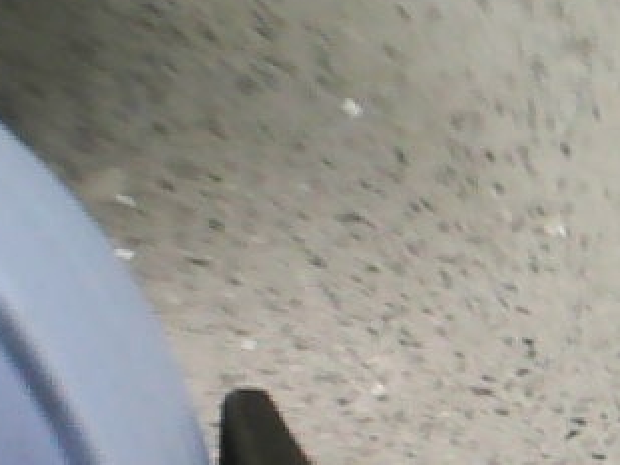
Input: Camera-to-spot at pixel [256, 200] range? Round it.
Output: about 20 cm
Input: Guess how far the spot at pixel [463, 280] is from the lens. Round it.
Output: about 19 cm
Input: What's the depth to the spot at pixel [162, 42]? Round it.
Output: about 20 cm
